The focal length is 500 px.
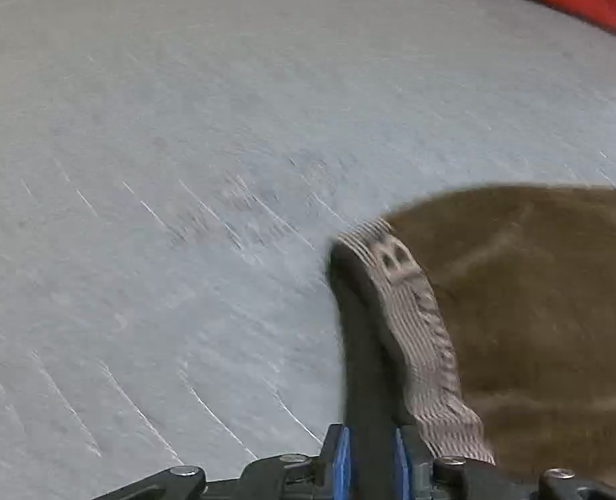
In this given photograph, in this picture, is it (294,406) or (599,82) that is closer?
(294,406)

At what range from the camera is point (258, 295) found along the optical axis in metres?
0.31

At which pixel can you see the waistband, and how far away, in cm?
(424, 324), 29.2 cm

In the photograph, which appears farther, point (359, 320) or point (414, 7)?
point (414, 7)

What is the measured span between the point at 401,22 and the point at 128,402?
49.6 cm

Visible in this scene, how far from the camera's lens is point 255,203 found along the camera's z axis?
357 mm

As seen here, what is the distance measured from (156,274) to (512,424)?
9.63 inches

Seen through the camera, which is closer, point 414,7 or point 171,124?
point 171,124

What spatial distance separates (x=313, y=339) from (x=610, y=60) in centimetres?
61.9

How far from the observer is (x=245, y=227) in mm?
344

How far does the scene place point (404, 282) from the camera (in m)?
0.30

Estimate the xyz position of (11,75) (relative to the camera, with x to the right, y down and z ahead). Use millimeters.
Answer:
(-319, -193, 437)

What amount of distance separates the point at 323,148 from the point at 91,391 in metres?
0.25

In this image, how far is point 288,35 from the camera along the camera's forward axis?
1.624ft

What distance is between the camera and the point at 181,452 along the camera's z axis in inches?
9.88

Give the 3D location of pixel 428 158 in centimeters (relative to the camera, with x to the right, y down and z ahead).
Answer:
(9.9, -7.8, 40.3)

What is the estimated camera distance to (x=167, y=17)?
0.51m

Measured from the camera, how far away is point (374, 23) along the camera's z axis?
0.53 metres
